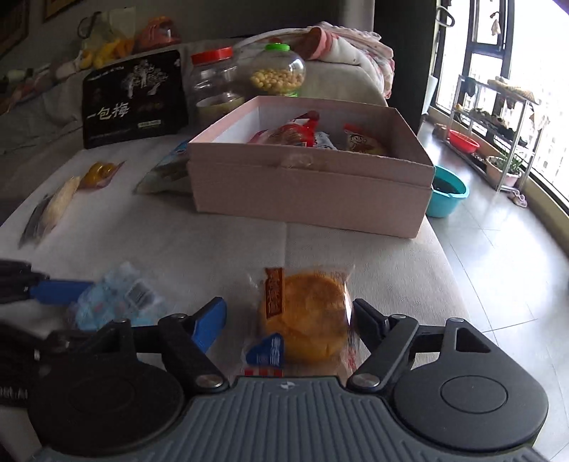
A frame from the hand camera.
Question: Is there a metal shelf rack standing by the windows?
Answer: Yes, a metal rack stands near the windows on the right.

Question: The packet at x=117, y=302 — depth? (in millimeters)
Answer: ~148 mm

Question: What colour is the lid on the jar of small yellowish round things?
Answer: Bright green

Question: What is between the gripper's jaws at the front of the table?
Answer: A round orange-brown snack in clear packaging

